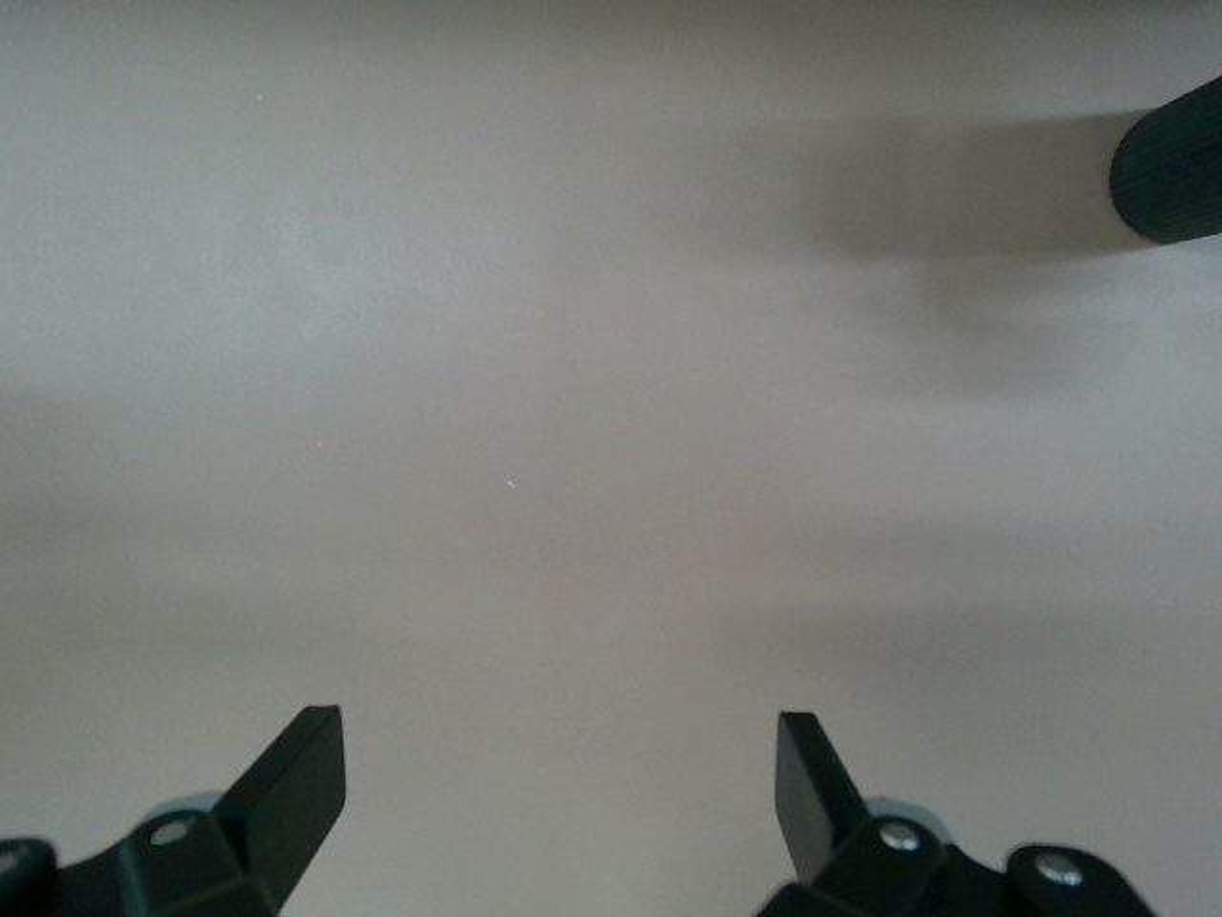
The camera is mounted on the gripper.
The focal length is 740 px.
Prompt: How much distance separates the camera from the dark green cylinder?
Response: 468 mm

